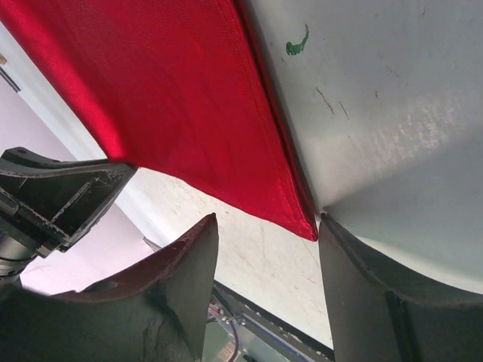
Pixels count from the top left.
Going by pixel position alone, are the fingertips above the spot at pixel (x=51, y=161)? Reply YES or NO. NO.
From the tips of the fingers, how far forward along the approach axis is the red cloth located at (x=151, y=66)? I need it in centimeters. 6.1 centimetres.
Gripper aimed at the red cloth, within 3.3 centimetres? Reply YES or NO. NO.
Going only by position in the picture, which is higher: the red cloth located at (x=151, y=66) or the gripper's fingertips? The red cloth located at (x=151, y=66).
